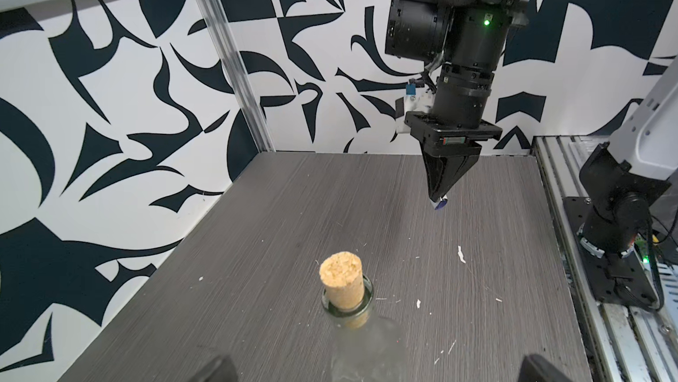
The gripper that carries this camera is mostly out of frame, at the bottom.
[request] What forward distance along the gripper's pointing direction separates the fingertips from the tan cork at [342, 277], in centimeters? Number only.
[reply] 5.5
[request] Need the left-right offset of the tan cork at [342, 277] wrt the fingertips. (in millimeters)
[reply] 15 left
